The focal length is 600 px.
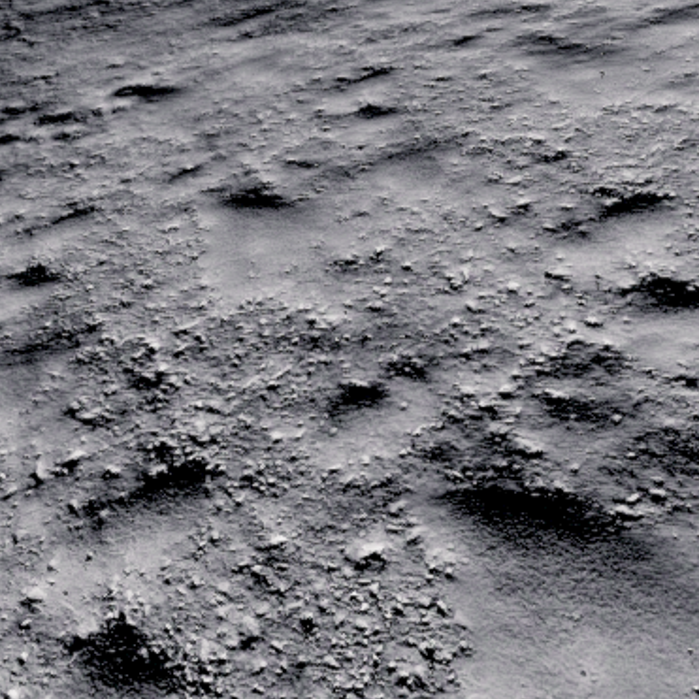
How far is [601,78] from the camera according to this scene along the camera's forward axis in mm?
6245

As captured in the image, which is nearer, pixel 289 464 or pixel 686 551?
pixel 686 551

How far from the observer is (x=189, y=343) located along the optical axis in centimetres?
498

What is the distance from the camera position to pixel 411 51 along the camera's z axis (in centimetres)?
776

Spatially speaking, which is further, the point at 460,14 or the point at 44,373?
the point at 460,14

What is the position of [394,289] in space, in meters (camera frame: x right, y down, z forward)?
(0.37, -0.51, 4.84)

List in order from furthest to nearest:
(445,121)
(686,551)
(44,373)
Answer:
(445,121)
(44,373)
(686,551)

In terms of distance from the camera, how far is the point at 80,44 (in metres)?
11.0

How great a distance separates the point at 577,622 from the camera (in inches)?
120

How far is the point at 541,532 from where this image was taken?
11.0 ft

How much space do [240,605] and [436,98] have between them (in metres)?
5.66

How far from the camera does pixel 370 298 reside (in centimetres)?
484

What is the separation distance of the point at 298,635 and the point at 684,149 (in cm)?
494

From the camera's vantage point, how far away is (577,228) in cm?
481

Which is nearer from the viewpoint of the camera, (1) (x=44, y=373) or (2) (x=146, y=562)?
(2) (x=146, y=562)

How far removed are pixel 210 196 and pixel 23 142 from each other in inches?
164

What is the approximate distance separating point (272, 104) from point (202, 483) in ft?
17.8

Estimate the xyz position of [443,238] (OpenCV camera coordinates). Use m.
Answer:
(0.81, -0.98, 5.11)

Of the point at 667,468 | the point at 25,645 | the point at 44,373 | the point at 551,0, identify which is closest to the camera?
the point at 667,468

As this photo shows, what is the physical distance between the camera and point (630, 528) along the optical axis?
3.27 meters

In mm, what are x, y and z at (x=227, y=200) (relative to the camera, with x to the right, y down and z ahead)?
(-1301, -1609, 6306)

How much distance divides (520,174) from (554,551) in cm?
349

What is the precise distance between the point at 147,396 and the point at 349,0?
320 inches
